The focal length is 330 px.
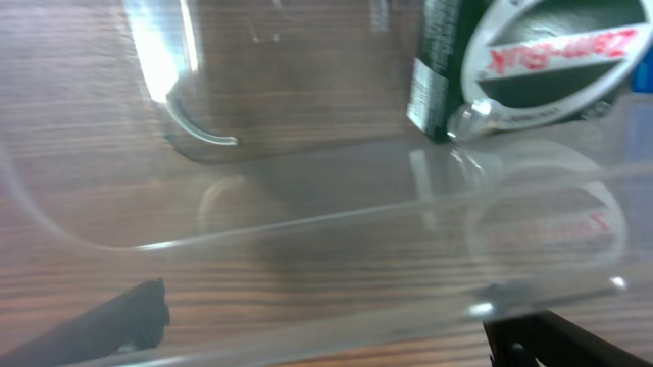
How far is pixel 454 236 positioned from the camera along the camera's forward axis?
15.9 centimetres

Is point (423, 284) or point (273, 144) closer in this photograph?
point (273, 144)

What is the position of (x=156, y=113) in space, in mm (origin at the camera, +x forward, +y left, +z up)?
(129, 67, 28)

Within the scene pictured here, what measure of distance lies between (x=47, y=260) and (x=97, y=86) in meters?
0.080

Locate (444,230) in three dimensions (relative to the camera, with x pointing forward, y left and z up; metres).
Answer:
(0.157, -0.056, -0.022)

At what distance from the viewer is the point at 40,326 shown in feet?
0.494

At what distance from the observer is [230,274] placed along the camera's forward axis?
15.3cm

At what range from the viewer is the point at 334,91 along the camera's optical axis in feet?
0.438

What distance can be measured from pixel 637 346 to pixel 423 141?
0.612 ft

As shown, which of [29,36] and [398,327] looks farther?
[398,327]

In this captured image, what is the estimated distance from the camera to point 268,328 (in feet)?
0.536

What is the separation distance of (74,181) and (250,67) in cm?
8.5

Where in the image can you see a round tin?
(546, 61)

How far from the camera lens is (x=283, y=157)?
0.457 ft

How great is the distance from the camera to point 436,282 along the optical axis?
0.165 metres

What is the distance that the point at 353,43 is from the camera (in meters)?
0.129

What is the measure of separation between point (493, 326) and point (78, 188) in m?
0.159
